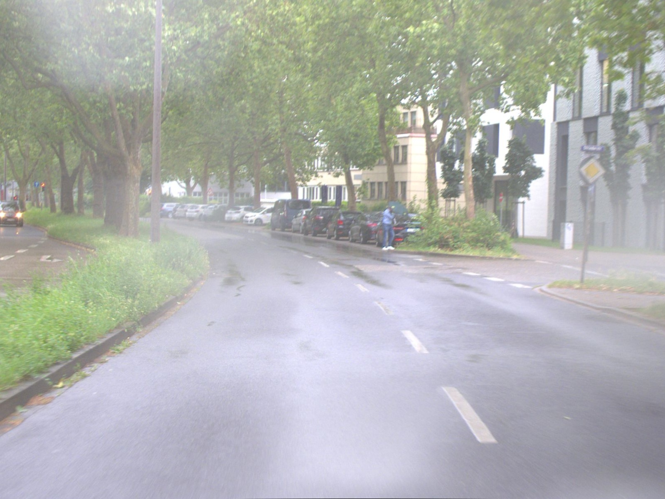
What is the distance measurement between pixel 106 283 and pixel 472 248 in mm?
30094

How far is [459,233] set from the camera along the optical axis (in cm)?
5001

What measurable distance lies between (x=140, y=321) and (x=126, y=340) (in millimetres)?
1704

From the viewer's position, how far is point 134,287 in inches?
782

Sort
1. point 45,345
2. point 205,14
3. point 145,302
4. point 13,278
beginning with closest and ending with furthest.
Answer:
point 45,345
point 13,278
point 145,302
point 205,14

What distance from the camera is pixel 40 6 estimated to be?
5526cm

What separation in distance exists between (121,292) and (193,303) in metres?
5.34

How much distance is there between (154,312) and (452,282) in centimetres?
1078

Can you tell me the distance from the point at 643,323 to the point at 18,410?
35.7 feet

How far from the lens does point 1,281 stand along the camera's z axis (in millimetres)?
15387

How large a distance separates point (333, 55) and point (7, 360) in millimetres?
48429

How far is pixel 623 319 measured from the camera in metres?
20.1

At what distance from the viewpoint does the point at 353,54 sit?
208ft

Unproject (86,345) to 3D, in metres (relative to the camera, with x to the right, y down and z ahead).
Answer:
(-2.45, 0.95, 14.18)

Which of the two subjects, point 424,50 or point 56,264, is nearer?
point 56,264

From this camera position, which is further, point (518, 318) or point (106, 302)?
point (518, 318)

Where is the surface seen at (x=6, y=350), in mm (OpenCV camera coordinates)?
(-2680, 825, 11755)

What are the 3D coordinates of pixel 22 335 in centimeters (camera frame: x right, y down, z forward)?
(-270, 74, 1244)

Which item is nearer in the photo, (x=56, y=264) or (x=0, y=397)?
(x=0, y=397)

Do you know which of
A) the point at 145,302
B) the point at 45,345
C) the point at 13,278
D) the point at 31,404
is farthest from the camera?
the point at 145,302

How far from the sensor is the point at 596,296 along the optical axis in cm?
2498

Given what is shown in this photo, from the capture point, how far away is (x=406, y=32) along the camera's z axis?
5614 cm

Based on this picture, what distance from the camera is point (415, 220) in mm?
55827
